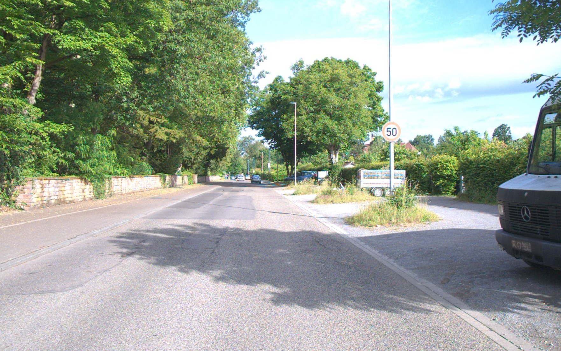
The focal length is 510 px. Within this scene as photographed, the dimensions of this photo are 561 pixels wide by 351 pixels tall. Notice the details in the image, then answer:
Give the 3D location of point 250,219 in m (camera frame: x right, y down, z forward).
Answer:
(-0.91, 1.26, 15.59)

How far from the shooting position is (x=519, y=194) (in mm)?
7026

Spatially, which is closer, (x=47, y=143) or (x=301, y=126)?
(x=47, y=143)

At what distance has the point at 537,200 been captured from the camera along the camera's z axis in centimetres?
659

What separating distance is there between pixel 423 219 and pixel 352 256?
5980mm

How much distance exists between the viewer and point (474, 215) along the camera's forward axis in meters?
13.2

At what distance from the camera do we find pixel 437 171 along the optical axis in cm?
2774

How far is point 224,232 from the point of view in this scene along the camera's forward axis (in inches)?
474

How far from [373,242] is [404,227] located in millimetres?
2034

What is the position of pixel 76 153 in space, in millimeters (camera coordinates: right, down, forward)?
(-11469, -1181, 28889)

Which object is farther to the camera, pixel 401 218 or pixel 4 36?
pixel 4 36

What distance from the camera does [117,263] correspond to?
7592mm

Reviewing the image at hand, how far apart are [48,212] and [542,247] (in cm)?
1369

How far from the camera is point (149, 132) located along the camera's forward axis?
155 ft

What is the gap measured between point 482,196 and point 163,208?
12.6 m

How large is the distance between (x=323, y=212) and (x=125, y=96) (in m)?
15.5

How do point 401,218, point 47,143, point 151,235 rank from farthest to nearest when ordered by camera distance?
point 47,143 → point 401,218 → point 151,235

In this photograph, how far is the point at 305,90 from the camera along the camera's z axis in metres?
54.5

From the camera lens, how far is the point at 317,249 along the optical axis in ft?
31.2

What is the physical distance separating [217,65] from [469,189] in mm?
15454

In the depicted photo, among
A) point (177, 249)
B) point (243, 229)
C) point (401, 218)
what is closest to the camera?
point (177, 249)

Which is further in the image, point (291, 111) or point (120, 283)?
point (291, 111)

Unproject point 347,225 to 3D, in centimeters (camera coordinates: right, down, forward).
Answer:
(184, 132, 1423)
